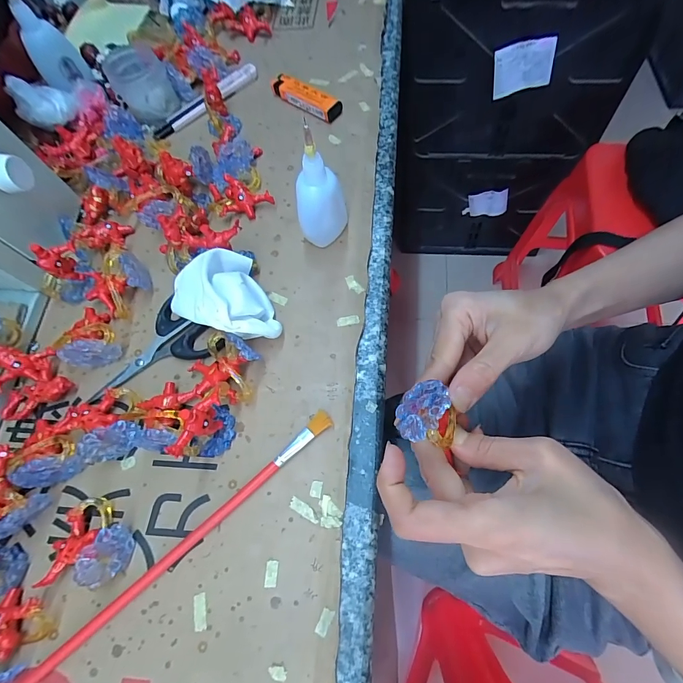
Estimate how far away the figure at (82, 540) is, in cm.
24.3
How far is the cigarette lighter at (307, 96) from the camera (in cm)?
37.8
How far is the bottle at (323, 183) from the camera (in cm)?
29.0
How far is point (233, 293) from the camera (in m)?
0.267
